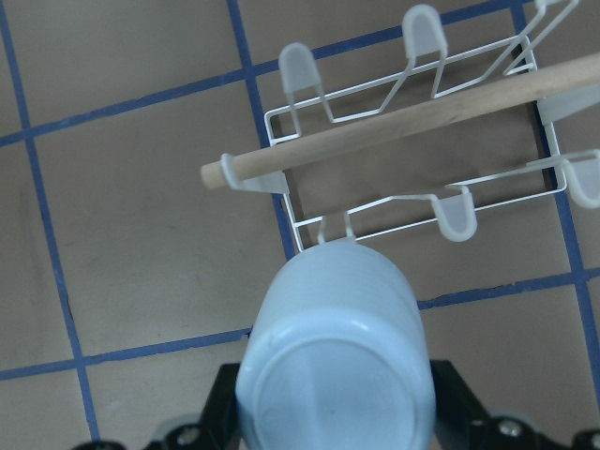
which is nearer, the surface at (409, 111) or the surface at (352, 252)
the surface at (352, 252)
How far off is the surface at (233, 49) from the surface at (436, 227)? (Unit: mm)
245 millimeters
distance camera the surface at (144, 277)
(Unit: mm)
425 millimeters
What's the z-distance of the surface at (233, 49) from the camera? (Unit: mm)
400 millimeters
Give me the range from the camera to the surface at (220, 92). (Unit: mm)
404 millimeters
